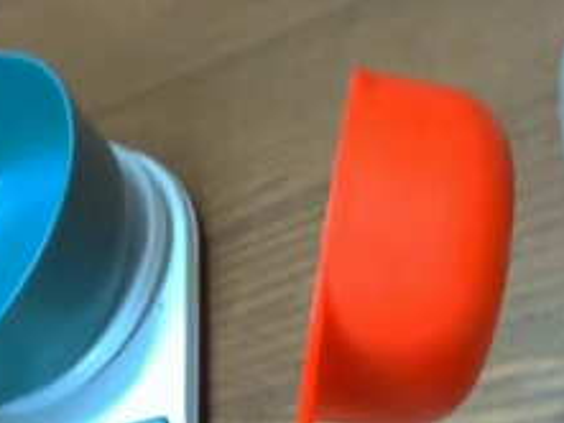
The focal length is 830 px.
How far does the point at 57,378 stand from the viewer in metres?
0.357

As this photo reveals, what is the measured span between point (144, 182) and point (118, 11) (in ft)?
0.640

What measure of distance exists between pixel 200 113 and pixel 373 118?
0.338 meters

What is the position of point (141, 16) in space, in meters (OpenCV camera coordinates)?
(-0.087, -0.121, 0.533)

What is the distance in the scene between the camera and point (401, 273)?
0.120m

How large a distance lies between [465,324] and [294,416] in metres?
0.232

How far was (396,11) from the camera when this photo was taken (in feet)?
1.393

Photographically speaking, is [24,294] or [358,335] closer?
[358,335]

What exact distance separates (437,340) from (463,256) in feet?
0.042

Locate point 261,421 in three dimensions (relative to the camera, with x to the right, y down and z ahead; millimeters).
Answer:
(-8, 89, 347)

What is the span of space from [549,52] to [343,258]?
0.280 m

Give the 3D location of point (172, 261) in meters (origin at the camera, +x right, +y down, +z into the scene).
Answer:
(-0.050, 0.024, 0.384)

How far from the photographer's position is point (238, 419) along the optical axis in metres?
0.353

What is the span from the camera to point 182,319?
1.204ft

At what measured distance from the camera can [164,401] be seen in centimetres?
35.0

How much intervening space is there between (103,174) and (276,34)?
15.6cm

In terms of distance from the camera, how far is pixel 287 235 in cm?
38.9

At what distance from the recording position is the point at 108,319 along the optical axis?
1.184 feet

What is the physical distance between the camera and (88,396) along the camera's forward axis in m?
0.369
